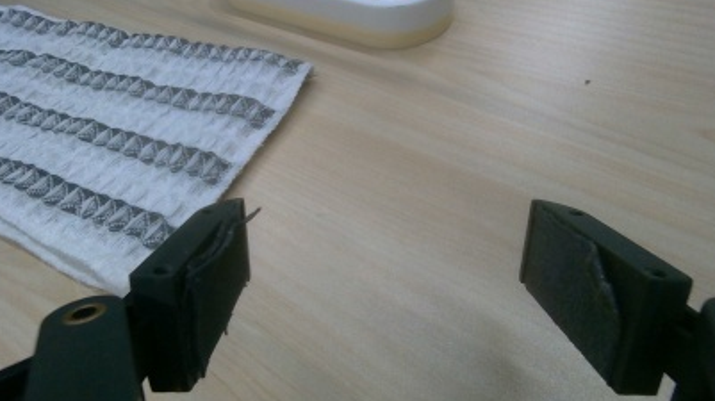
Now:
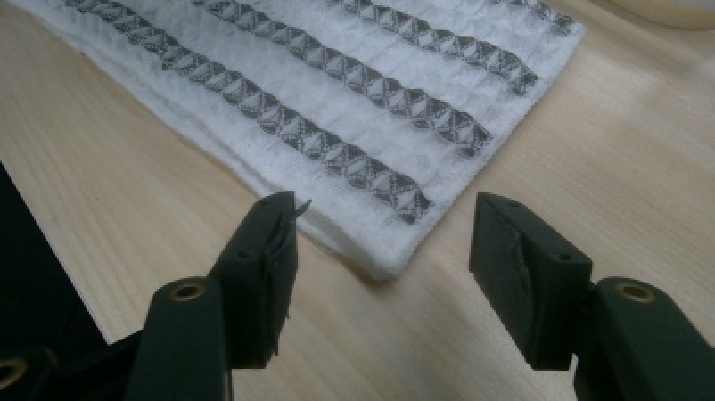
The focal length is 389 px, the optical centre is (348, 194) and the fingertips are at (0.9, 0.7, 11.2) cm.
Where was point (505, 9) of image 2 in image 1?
[248, 66]
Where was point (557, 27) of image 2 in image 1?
[287, 70]
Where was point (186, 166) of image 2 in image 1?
out of view
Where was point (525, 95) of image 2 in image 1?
[263, 126]
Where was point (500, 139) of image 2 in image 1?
[239, 166]
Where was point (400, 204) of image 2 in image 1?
[146, 235]
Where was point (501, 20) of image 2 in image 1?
[246, 75]
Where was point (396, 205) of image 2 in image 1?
[143, 238]
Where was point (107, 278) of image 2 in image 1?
out of view
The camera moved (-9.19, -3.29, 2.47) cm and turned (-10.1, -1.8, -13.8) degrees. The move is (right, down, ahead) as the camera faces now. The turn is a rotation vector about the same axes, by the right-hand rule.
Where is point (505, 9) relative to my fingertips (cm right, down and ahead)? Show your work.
Match in image 1: (248, 66)
Lens distortion: small
Without the rotation = (248, 66) rotated by (10.1, 1.8, 13.8) degrees = (298, -35)
Parallax in x = 298 − 505 = -207 px
Pixels from centre = 298 − 348 = -50 px
Depth = (focal length × move right − pixels from centre × move ahead) / parallax = (389 × (-9.19) − (-50) × 2.47) / (-207) = (-3574.91 − (-123.5)) / (-207) = -3451.41 / (-207) = 16.7 cm
Right of the camera = (x − centre x) × depth / focal length = (505 − 348) × 16.7 / 389 = 6.7 cm
Down from the camera = (y − centre y) × depth / focal length = (9 − 194) × 16.7 / 389 = -7.9 cm
Offset = (right, down, depth) − fingertips = (6.7, -7.9, 16.7) − (0.9, 0.7, 11.2) = (5.8, -8.6, 5.5) cm
Between the fingers? no
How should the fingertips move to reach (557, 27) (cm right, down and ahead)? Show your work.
Match in image 1: (287, 70)
Lens distortion: small
Without the rotation = (287, 70) rotated by (10.1, 1.8, 13.8) degrees = (337, -20)
Parallax in x = 337 − 557 = -220 px
Pixels from centre = 337 − 348 = -11 px
Depth = (focal length × move right − pixels from centre × move ahead) / parallax = (389 × (-9.19) − (-11) × 2.47) / (-220) = (-3574.91 − (-27.17)) / (-220) = -3547.74 / (-220) = 16.1 cm
Right of the camera = (x − centre x) × depth / focal length = (557 − 348) × 16.1 / 389 = 8.7 cm
Down from the camera = (y − centre y) × depth / focal length = (27 − 194) × 16.1 / 389 = -6.9 cm
Offset = (right, down, depth) − fingertips = (8.7, -6.9, 16.1) − (0.9, 0.7, 11.2) = (7.8, -7.6, 4.9) cm
Between the fingers? no
